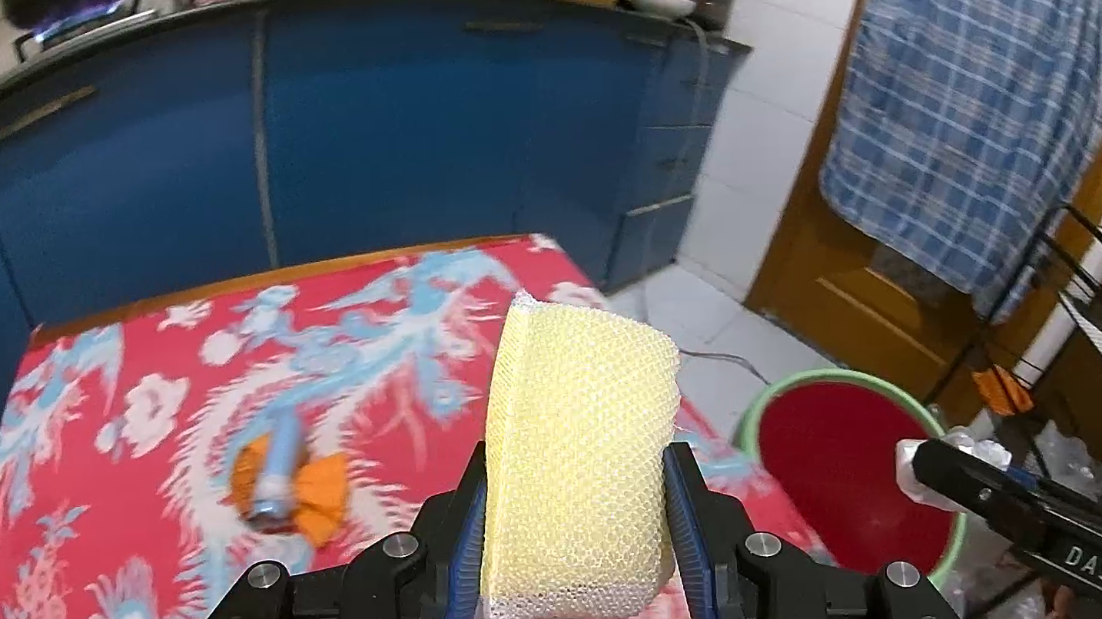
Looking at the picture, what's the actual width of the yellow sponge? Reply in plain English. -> In reality, the yellow sponge is 4.2 centimeters wide.
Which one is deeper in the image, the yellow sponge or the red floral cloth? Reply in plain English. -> Of the red floral cloth and the yellow sponge, the more remote from the camera is the red floral cloth.
